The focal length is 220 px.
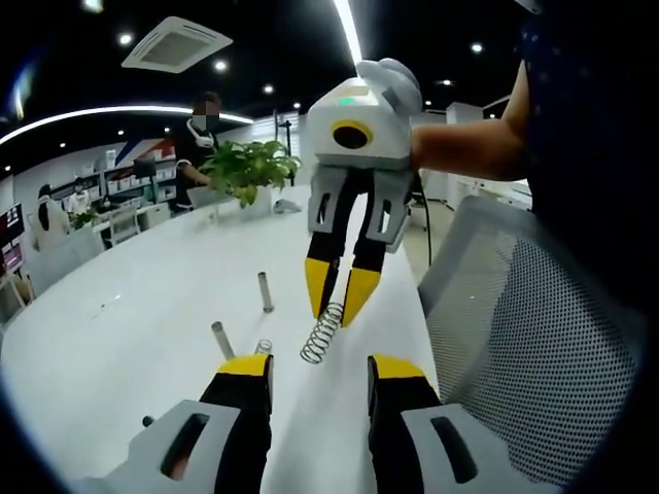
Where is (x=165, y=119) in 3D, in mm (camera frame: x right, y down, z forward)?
(-3770, -3208, 3322)

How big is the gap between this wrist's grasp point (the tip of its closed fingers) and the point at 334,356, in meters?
0.11

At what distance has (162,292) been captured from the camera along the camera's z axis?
33.4 cm

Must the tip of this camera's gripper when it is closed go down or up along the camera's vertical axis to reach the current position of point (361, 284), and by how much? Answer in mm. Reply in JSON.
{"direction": "up", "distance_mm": 37}

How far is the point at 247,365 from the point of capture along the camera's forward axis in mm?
89

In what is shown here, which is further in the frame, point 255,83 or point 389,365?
point 255,83

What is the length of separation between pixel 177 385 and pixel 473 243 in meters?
0.41

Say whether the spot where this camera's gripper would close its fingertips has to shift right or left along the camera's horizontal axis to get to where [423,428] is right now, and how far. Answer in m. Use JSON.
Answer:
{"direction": "right", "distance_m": 0.026}

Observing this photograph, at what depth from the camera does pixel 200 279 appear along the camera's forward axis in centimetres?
38.3

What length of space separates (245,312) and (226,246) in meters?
0.32

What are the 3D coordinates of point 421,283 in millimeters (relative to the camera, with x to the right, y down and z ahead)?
(159, 46, 330)

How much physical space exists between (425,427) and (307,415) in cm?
14.3

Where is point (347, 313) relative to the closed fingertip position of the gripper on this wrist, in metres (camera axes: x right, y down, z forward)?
(0.013, -0.015, 0.042)

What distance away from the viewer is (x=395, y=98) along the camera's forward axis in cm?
11.1

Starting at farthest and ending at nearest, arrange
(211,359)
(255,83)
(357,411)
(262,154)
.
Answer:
(255,83)
(262,154)
(211,359)
(357,411)

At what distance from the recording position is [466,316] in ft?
0.75

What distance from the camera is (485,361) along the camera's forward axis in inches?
6.41

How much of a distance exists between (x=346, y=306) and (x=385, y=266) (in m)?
0.27

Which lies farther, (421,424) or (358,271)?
(358,271)

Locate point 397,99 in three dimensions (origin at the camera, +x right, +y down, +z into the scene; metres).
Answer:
(0.049, -0.104, 0.111)

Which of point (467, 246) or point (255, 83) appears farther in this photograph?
point (255, 83)

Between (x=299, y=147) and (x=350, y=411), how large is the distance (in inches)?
200.24

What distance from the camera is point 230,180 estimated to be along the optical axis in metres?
0.70

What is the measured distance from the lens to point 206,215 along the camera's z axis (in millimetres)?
1001

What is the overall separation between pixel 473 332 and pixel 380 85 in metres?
0.27

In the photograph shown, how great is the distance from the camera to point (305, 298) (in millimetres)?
319

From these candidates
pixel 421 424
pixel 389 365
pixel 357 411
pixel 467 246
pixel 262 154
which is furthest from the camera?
pixel 262 154
